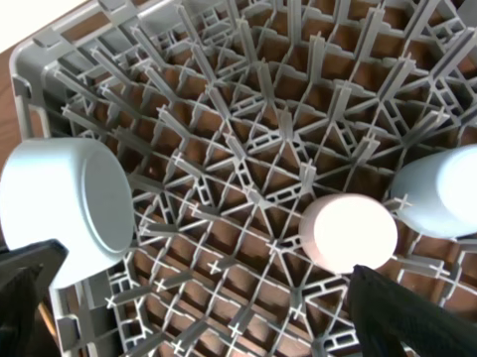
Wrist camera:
Query: What gripper opening do I need for the small white bowl at [64, 186]?
Result: 9.6 cm
